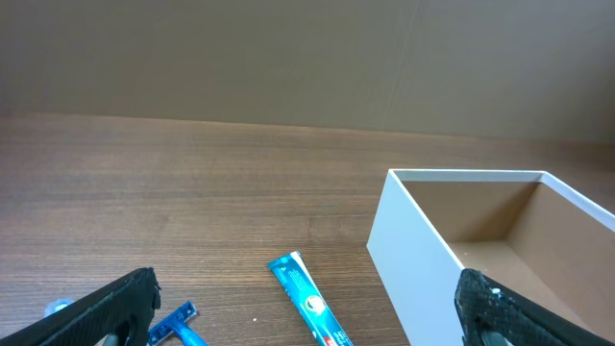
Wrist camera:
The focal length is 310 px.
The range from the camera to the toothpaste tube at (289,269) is 299 millimeters.
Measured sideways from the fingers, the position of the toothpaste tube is 17 millimeters left.
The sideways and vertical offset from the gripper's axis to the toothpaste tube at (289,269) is 17 millimeters left and 141 millimeters down.
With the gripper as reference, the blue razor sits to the left.
